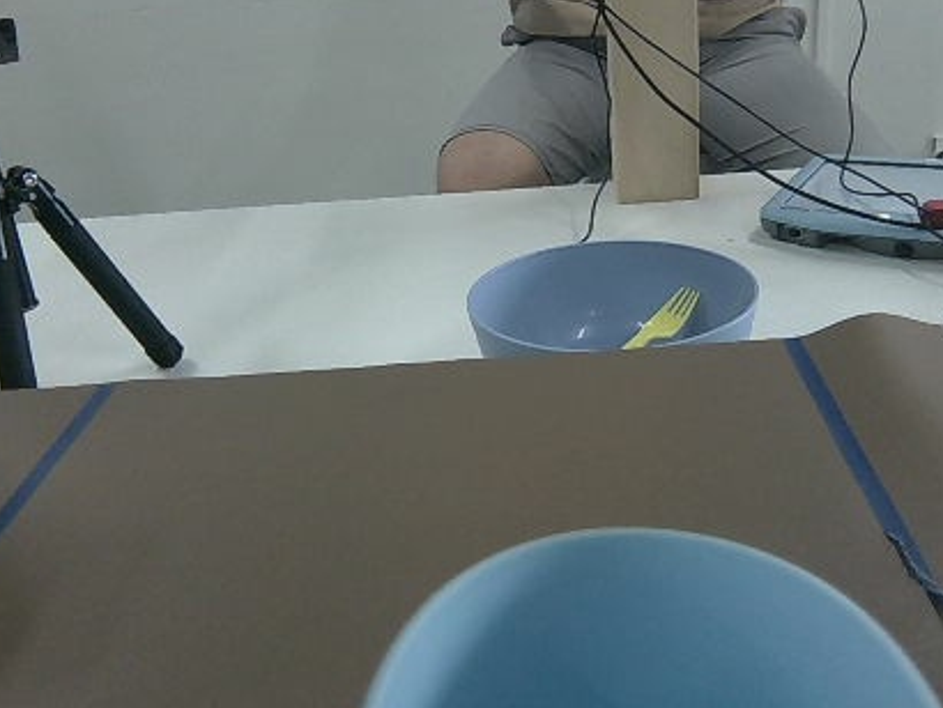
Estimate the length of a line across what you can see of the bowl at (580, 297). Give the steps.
Real size ≈ 19.5 cm
Opposite edges: (467, 305), (754, 286)
Apparent size = √((754 - 467)² + (305 - 286)²) = 288 px
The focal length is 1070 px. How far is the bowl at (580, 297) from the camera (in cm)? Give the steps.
Depth = focal length · real size / apparent size = 1070 · 19.5 / 288 = 72.4 cm
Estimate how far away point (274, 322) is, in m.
0.945
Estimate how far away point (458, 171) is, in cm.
130.6
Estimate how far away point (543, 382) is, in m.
0.589
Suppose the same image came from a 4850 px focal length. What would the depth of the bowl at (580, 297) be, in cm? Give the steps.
Depth = focal length · real size / apparent size = 4850 · 19.5 / 288 = 328.4 cm
